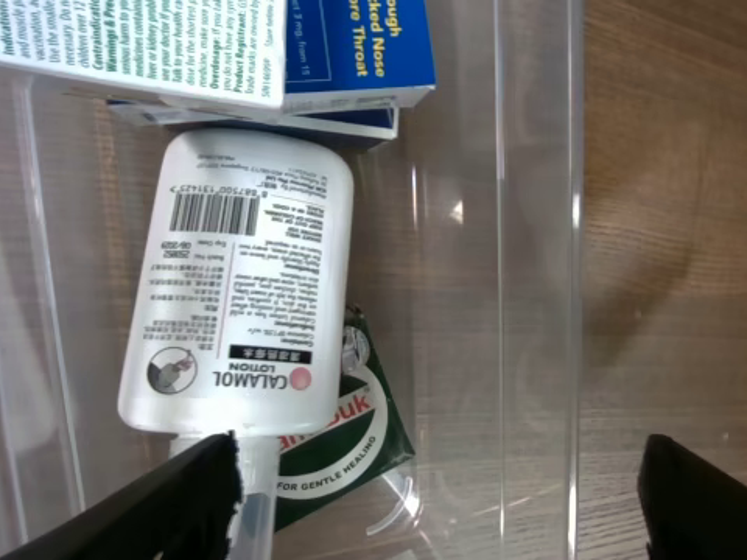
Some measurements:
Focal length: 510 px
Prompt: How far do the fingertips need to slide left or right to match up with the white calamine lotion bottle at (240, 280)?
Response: Left by 2.3 in

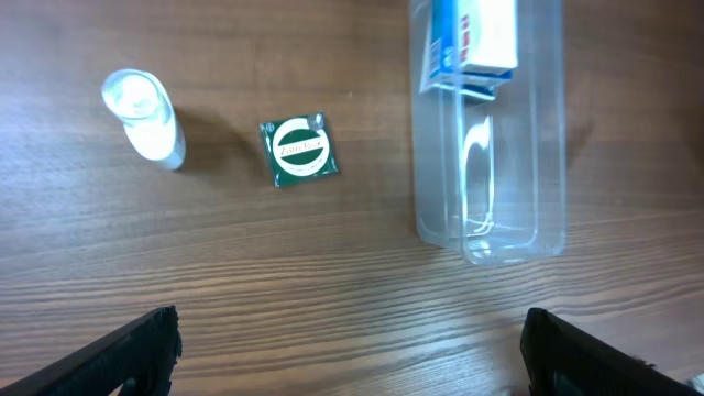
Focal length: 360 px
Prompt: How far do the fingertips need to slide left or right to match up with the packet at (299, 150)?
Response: Left by 2.1 in

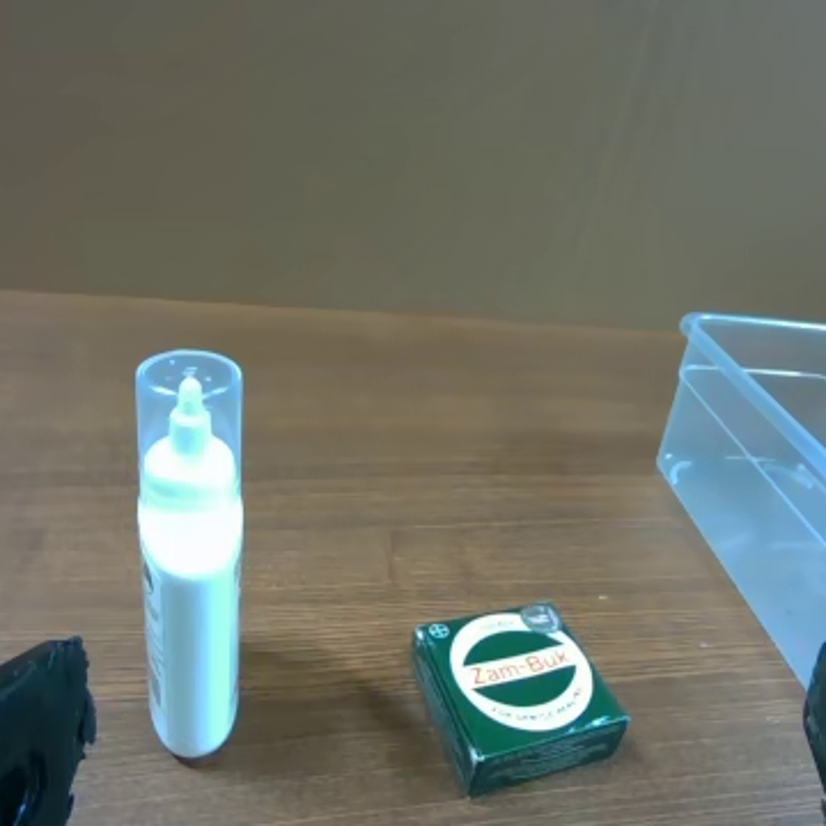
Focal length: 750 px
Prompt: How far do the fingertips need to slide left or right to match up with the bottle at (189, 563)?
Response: Left by 3.0 in

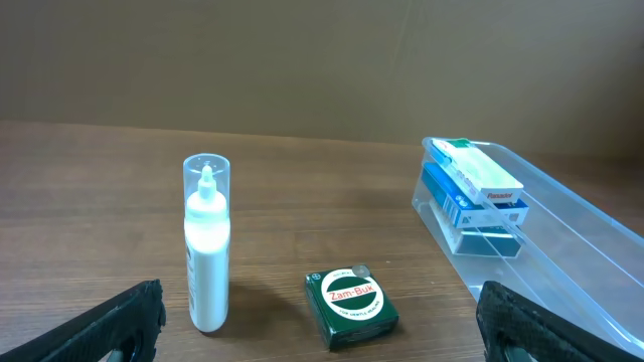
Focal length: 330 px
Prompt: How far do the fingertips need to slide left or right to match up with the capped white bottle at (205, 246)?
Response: Left by 3.0 in

